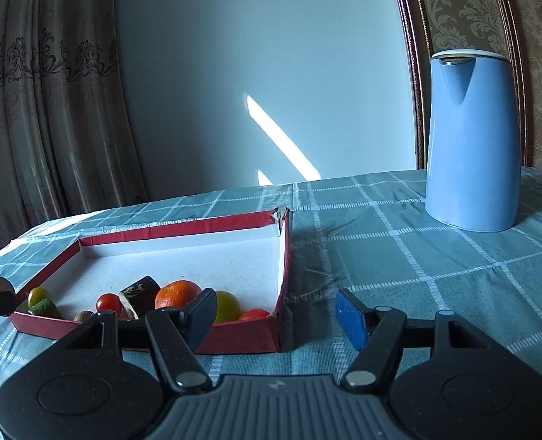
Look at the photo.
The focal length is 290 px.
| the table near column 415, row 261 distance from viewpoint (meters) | 0.264 |
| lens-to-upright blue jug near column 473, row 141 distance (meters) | 0.272 |
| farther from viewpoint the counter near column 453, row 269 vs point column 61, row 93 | point column 61, row 93 |
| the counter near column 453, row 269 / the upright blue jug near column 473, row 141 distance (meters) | 0.160 |
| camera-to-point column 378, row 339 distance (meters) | 0.071 |
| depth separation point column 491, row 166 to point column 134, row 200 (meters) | 1.041 |
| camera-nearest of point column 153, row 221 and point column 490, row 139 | point column 490, row 139 |
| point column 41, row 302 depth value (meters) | 0.224 |
